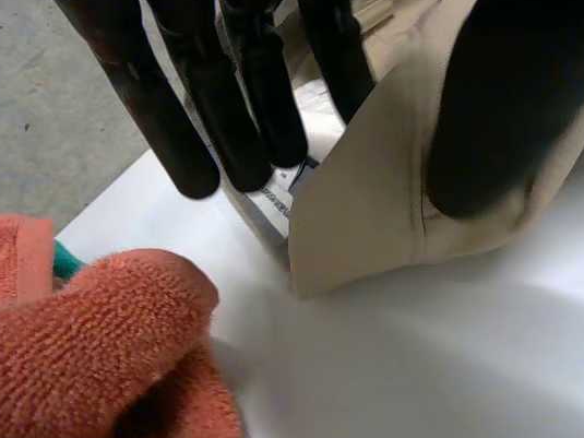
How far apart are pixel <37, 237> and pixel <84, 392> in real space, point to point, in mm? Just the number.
146
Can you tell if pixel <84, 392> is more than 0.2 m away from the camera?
no
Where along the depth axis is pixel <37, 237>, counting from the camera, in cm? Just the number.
22.1
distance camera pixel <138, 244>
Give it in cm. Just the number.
32.5
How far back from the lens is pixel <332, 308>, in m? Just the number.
0.163
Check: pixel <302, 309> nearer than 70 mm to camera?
no
